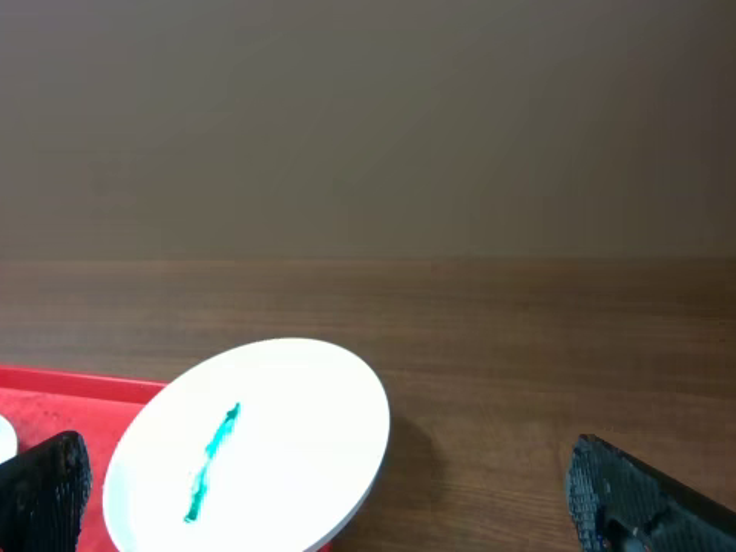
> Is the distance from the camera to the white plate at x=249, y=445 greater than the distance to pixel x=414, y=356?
no
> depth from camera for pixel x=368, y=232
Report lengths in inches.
24.7 inches
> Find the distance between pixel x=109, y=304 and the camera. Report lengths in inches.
22.2 inches
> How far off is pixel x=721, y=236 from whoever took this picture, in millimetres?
579 millimetres
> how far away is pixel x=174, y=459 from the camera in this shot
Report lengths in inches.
12.7 inches
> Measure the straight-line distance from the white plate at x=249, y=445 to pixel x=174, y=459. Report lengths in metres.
0.051 metres
